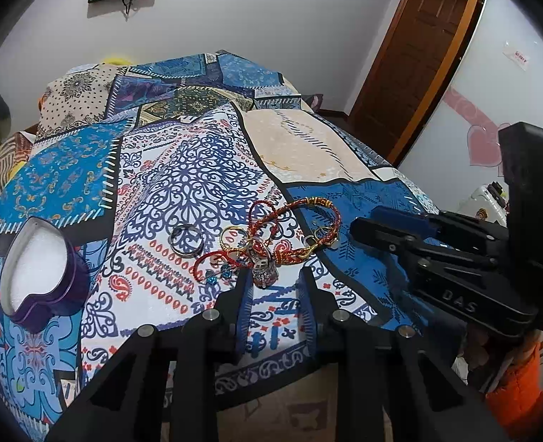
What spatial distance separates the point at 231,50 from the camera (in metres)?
1.11

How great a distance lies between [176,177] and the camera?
157 millimetres

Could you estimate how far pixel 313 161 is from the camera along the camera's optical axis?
0.805 feet

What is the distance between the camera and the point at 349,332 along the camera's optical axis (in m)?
0.07

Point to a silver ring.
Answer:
(186,240)

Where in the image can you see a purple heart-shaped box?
(42, 271)

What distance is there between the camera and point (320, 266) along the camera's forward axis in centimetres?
13.9

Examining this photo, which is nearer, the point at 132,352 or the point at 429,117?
the point at 132,352

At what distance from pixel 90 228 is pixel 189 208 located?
11.7 centimetres

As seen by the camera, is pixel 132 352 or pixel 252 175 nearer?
pixel 132 352

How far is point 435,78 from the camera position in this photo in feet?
2.23

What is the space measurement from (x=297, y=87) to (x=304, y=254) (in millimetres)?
1859

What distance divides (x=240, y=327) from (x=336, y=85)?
2.19 m

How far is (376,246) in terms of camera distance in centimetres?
13.1

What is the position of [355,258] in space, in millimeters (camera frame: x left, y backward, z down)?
(-59, -145, 27)

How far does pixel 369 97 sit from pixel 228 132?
2.05 metres

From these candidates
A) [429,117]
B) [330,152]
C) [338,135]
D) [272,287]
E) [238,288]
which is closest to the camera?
[238,288]

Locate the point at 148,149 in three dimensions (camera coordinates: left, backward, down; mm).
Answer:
(152, -228, -87)

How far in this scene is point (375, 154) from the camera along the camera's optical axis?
330 mm
